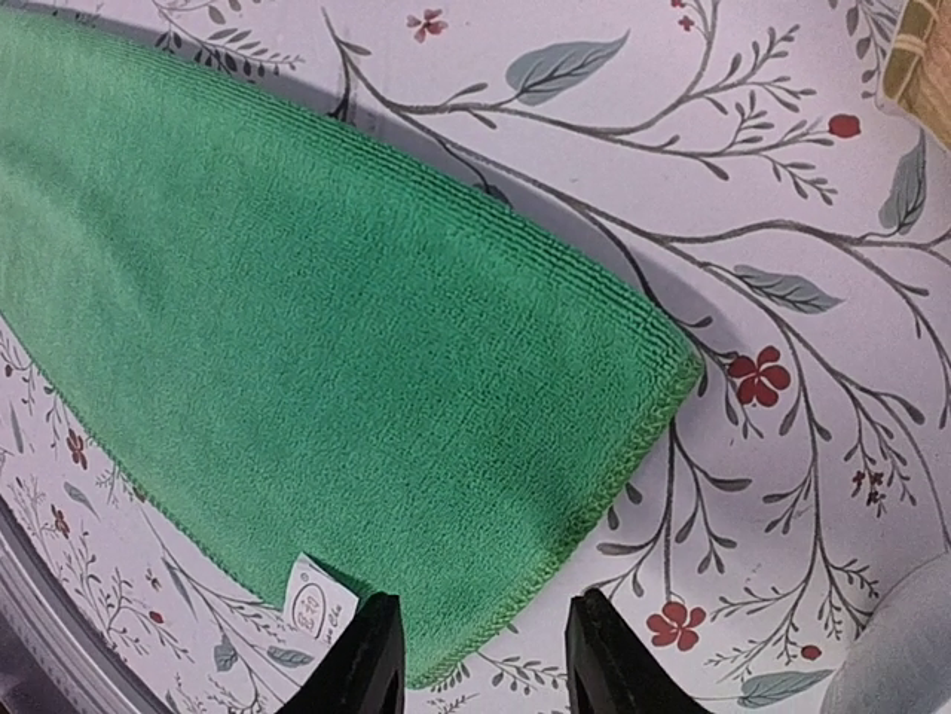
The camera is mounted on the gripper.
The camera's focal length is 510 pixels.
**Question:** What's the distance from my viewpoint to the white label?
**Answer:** Estimated at 13.8 centimetres.

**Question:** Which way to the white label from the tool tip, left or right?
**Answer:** Pretty sure it's left.

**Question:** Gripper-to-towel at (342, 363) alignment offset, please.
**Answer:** 3.7 centimetres to the left and 3.0 centimetres up, then it's aligned.

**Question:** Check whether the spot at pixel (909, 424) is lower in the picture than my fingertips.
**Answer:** No.

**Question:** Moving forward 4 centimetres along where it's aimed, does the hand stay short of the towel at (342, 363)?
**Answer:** Yes.

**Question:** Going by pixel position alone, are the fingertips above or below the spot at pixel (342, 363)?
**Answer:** The fingertips appear below the spot at pixel (342, 363) in the image.

